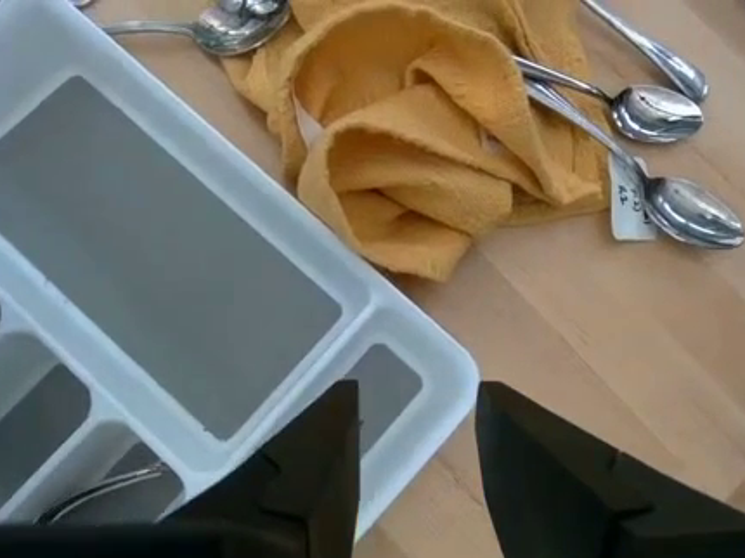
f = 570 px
In this image, should the gripper shift left or right to widen the gap between itself and the spoon at (655, 115)?
left
Going sideways, which direction moves the gripper away from the silverware at (681, 71): right or left?
left
Picture the gripper moving 0.1 meters forward the way it points: would its fingertips end up past the spoon at (655, 115)?
nope
